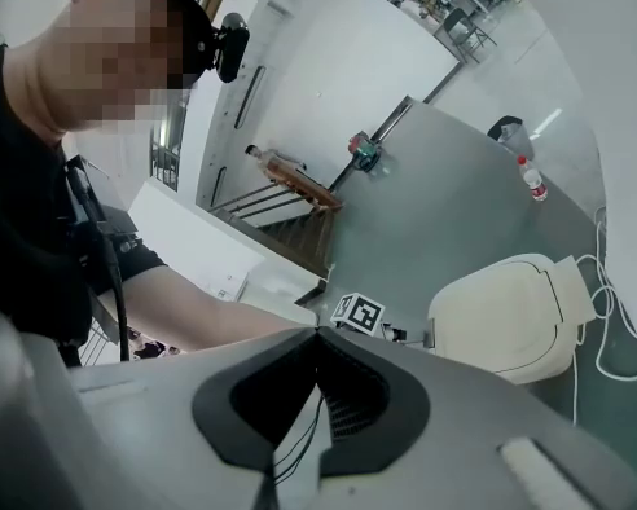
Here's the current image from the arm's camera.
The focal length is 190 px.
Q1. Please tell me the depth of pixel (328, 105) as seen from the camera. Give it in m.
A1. 2.92m.

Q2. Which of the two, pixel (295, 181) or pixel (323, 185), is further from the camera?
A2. Pixel (323, 185).

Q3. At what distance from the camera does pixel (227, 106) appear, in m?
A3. 2.78m.

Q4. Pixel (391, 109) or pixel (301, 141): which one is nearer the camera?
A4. Pixel (391, 109).

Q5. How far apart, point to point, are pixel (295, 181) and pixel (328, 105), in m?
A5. 1.63m.

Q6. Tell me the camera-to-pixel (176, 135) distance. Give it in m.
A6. 2.85m.

